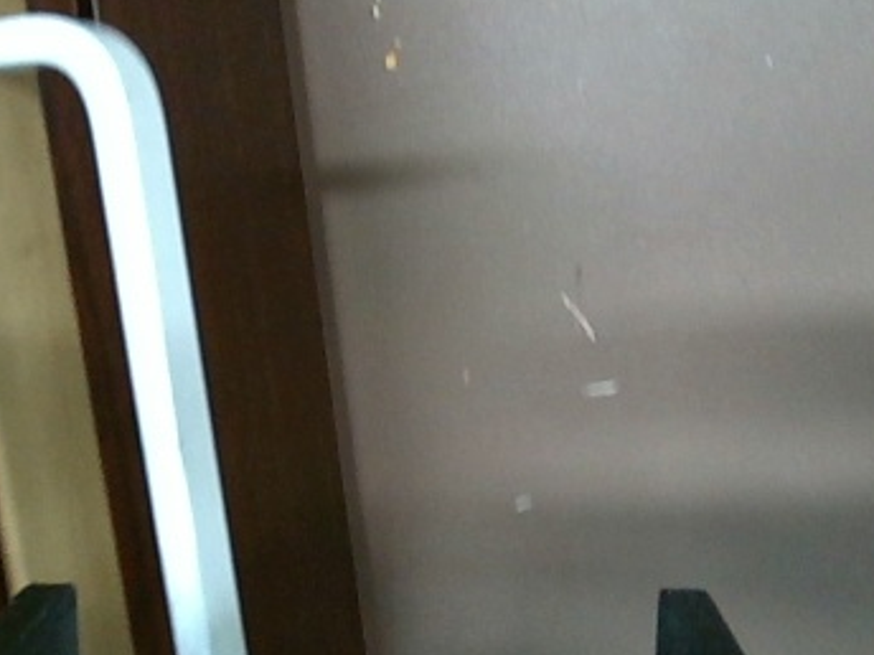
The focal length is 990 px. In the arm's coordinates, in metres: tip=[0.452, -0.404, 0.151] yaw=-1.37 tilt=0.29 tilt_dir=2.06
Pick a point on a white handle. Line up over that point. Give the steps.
White handle: at (100, 62)
Going straight down, the gripper lands at: (539, 347)
Error right in the picture: about -0.047 m
Error up in the picture: about 0.092 m
Picture right, in the arm's axes = (cos(yaw), sin(yaw)) = (cos(-1.37), sin(-1.37)) = (0.199, -0.980)
Picture up, in the arm's axes = (-sin(yaw), cos(yaw)) = (0.980, 0.199)
Move = error right * picture right + error up * picture up = -0.047 * (0.199, -0.980) + 0.092 * (0.980, 0.199) = (0.081, 0.064) m
Goal = tip + move = (0.452, -0.404) + (0.081, 0.064) = (0.533, -0.340) m
Length of the move = sqrt(0.081^2 + 0.064^2) = 0.103 m
Lined up to begin with (within 0.02 m)? 0.103 >= 0.02, so no
